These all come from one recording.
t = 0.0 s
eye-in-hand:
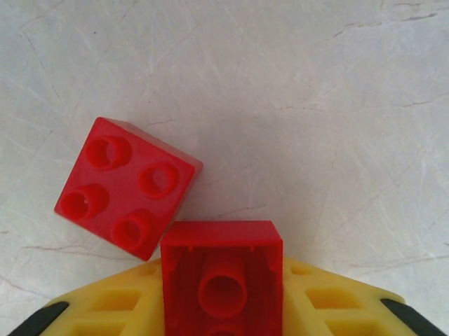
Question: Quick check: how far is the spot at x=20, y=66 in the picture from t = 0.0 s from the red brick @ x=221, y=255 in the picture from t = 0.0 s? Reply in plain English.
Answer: ~9.5 cm

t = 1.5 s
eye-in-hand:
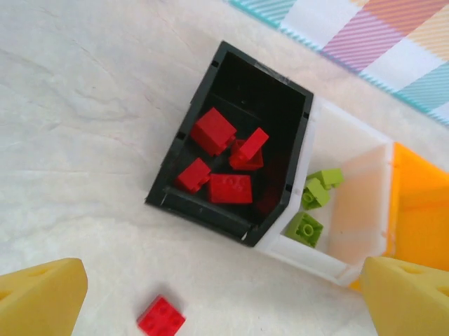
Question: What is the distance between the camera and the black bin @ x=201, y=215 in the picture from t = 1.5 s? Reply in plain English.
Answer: Its depth is about 26.8 cm.

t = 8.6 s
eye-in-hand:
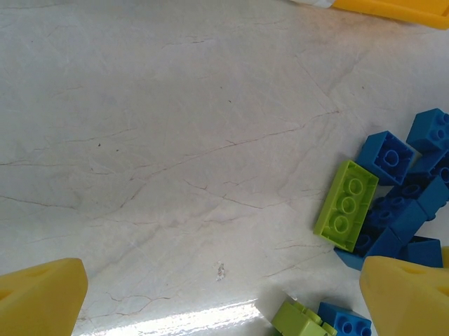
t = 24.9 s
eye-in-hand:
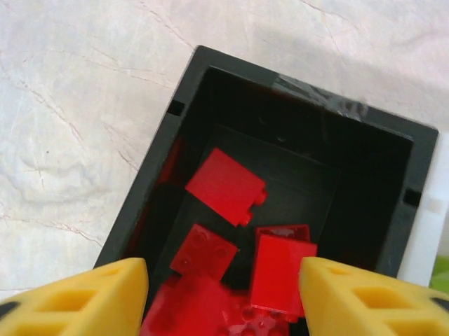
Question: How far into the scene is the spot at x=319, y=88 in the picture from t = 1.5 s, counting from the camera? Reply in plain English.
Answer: Its depth is about 43.3 cm.

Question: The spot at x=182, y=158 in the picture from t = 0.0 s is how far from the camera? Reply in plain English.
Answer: 8.0 cm.

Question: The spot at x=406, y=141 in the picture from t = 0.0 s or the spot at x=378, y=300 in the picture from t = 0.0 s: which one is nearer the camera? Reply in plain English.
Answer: That would be the spot at x=378, y=300 in the picture from t = 0.0 s.

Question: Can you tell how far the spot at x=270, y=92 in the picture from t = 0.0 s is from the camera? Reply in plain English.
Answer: About 9.2 cm from the camera.

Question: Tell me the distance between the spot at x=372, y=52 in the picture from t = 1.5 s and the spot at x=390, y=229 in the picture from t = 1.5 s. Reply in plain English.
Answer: Close to 31.9 cm.

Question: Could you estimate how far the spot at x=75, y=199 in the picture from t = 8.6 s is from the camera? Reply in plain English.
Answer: It's about 17.0 cm away.

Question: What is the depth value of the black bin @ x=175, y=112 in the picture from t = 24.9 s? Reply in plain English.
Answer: The black bin @ x=175, y=112 in the picture from t = 24.9 s sits about 12.7 cm away.

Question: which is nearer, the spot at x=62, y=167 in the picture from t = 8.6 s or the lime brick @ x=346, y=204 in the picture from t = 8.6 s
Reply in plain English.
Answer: Looks like the spot at x=62, y=167 in the picture from t = 8.6 s.

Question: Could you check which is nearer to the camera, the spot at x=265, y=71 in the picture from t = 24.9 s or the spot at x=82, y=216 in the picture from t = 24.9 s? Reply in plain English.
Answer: The closer one is the spot at x=265, y=71 in the picture from t = 24.9 s.

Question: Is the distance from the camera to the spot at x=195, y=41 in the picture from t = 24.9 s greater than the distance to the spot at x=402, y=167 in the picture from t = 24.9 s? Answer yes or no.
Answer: Yes

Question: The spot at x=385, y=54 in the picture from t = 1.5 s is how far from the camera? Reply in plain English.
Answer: Estimated at 45.6 cm.

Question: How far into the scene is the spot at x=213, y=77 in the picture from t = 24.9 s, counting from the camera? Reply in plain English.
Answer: The spot at x=213, y=77 in the picture from t = 24.9 s sits about 13.6 cm away.

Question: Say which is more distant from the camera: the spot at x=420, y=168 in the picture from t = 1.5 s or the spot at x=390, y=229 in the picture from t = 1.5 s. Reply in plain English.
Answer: That would be the spot at x=420, y=168 in the picture from t = 1.5 s.

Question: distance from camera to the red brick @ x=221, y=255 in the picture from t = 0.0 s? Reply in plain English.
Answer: That's 8.0 cm.

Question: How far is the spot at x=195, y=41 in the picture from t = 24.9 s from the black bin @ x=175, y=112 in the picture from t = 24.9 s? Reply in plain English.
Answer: It comes to 12.1 cm.

